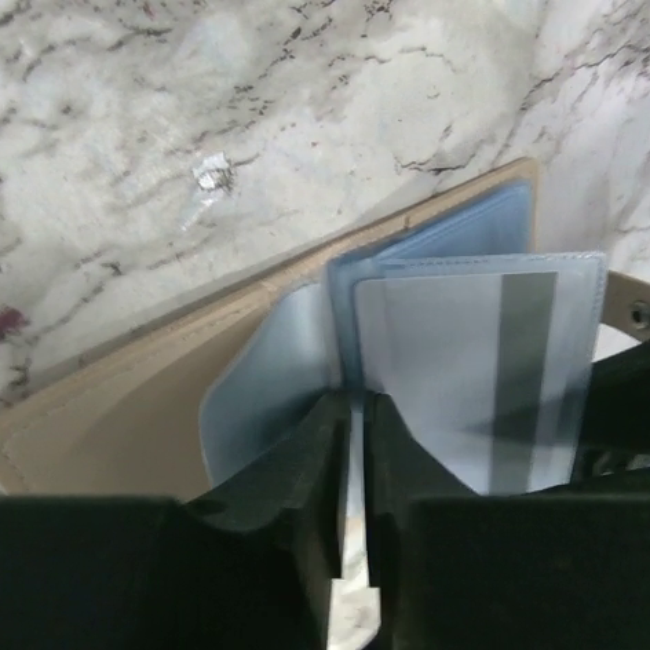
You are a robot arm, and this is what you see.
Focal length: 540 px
Prompt: Which way should the end effector shift to line up with the tan folding card holder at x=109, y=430, left or right? Reply in plain English.
Response: left

